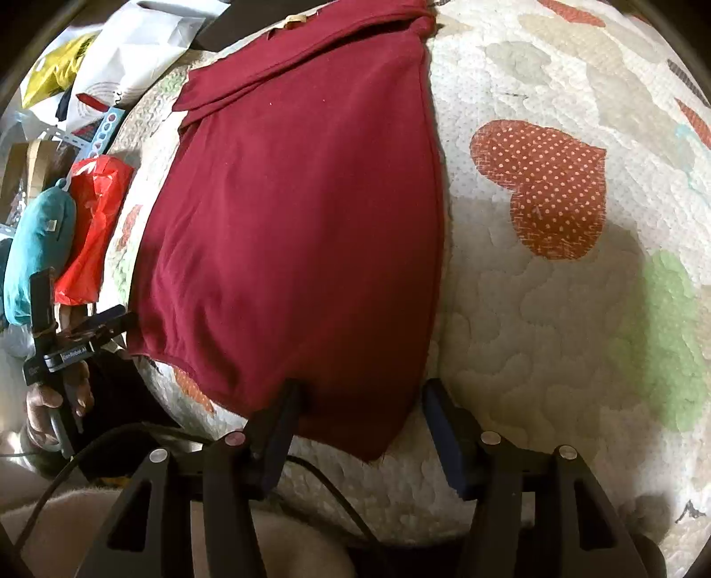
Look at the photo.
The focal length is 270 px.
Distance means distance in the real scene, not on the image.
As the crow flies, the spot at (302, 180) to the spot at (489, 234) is 11.7 cm.
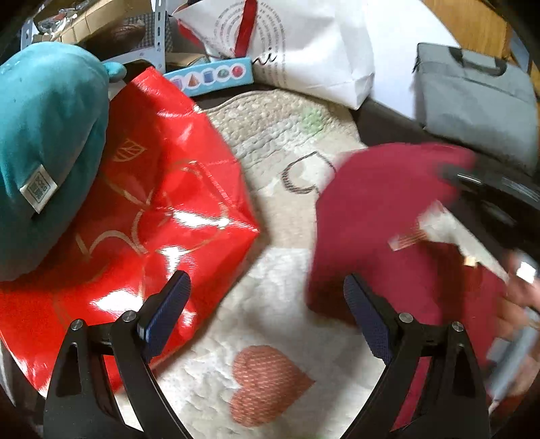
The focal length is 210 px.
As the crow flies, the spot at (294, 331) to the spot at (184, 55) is 72.2 cm.
